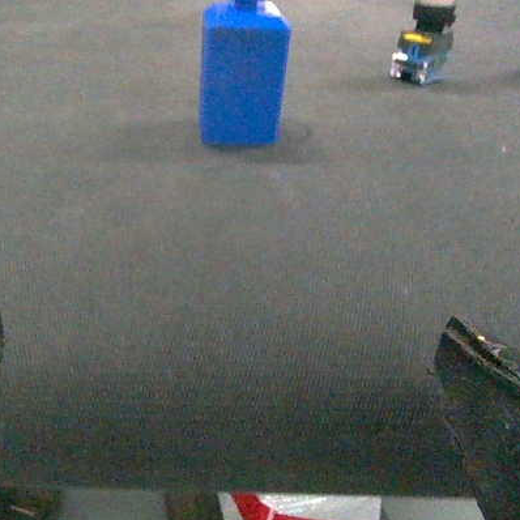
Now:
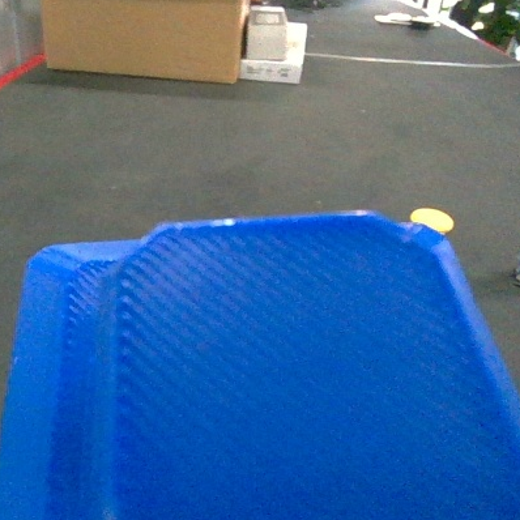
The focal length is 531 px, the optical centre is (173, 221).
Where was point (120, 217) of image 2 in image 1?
[31, 51]
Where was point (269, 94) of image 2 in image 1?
out of view
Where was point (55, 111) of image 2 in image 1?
out of view
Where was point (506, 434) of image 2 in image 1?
on the gripper
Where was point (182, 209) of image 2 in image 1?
[111, 44]
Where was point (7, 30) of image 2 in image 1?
out of view
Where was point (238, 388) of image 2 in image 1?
moved
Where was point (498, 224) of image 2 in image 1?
[489, 42]
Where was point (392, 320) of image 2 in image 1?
moved
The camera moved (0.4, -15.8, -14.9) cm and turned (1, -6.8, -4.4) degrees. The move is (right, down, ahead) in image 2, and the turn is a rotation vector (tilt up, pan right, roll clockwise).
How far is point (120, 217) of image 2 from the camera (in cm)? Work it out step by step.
Same point in image 1: (31, 51)
Lens distortion: small
Corrected for the turn = (31, 51) rotated by (-1, 6.8, 4.4) degrees = (110, 57)
Shift in y = 57 − 217 = -160 px
Pixels from centre = 57 − 221 = -164 px
Depth = (focal length × move down − pixels from centre × move ahead) ÷ shift = (531 × (-15.8) − (-164) × (-14.9)) ÷ (-160) = (-8389.8 − 2443.6) ÷ (-160) = -10833.4 ÷ (-160) = 67.7 cm
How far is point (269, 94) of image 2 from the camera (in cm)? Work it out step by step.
Same point in image 1: out of view, so can't triangulate
Estimated depth ≈ 115.0 cm
